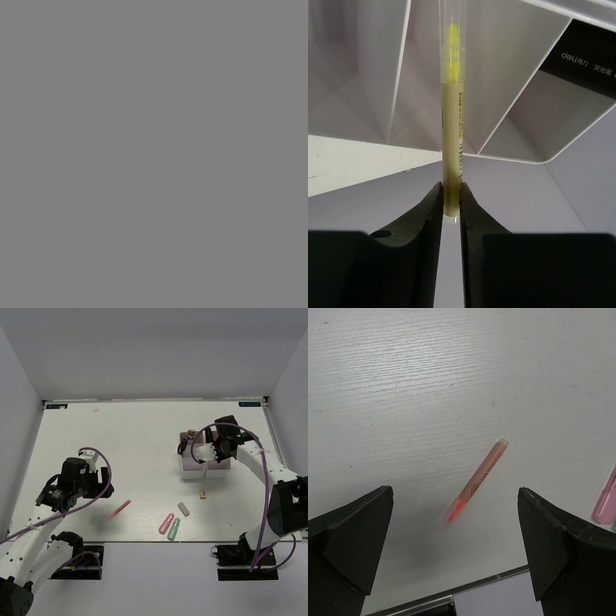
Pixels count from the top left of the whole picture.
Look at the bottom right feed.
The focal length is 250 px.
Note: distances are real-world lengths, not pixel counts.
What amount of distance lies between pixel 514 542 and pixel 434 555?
0.326 feet

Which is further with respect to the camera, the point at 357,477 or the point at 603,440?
the point at 603,440

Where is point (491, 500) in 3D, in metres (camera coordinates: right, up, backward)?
(0.034, -0.044, -0.289)

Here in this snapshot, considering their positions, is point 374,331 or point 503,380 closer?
point 374,331

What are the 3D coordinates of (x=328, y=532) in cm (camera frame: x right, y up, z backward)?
(-4.4, -2.3, -8.1)

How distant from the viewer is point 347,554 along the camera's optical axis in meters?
0.094

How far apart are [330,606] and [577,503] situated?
305mm

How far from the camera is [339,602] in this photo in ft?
0.292

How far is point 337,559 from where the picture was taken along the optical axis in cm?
8.7

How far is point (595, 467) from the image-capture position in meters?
0.320

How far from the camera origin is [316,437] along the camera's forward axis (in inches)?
9.21

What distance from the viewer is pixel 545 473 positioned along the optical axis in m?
0.302

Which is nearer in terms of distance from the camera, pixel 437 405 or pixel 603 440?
pixel 437 405

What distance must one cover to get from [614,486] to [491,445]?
176 millimetres

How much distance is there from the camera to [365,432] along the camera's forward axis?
9.61 inches

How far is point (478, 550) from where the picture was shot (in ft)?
0.969

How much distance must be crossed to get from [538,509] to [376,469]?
18.9 centimetres
